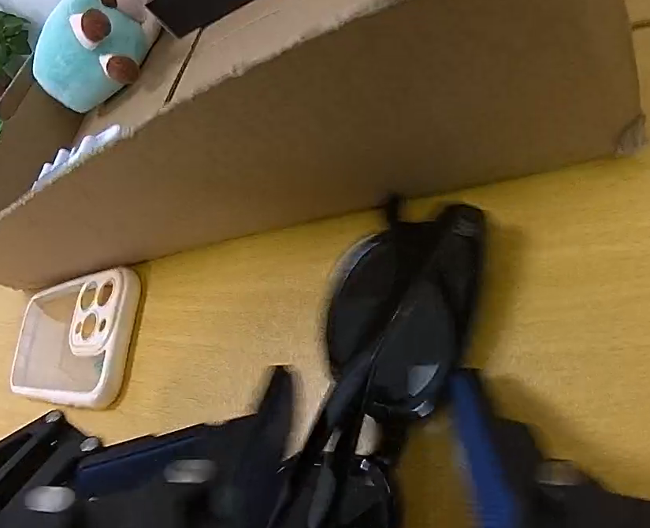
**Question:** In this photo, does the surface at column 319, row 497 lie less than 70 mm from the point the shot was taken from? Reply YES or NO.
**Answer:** NO

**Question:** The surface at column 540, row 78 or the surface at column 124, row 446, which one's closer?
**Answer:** The surface at column 540, row 78

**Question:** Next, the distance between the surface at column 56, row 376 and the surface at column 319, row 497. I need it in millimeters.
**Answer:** About 219 mm

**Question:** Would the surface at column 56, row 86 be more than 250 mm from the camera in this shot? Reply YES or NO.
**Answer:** YES

